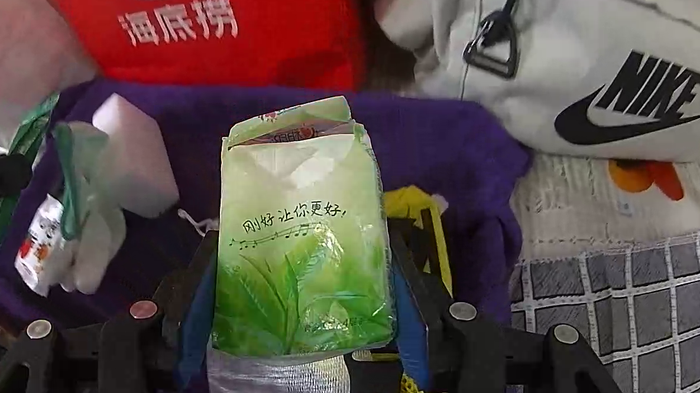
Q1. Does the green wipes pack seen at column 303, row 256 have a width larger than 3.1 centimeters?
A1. yep

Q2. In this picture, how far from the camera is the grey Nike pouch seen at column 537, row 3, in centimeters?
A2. roughly 15.5 centimeters

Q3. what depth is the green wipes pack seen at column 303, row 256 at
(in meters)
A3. roughly 0.100 meters

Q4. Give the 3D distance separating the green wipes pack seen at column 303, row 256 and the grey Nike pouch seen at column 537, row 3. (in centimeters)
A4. roughly 17.4 centimeters

